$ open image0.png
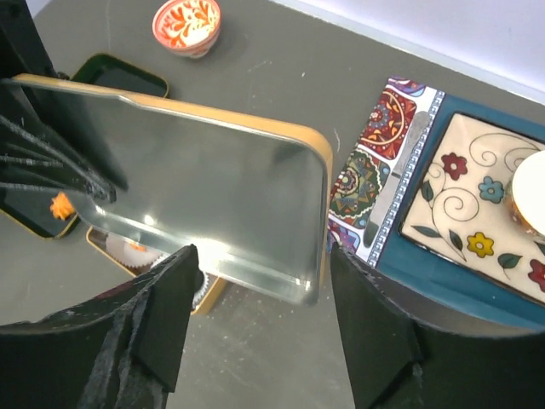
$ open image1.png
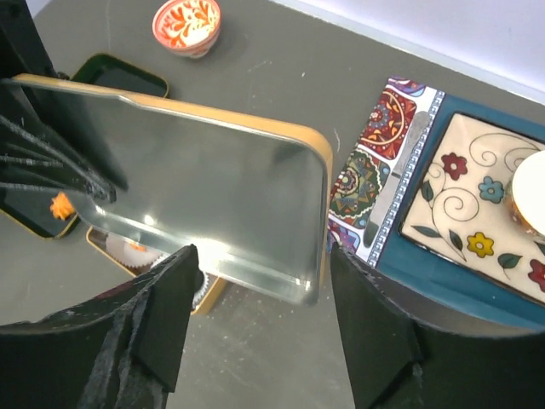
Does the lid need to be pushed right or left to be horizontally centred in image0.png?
Left.

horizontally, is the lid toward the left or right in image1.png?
Right.

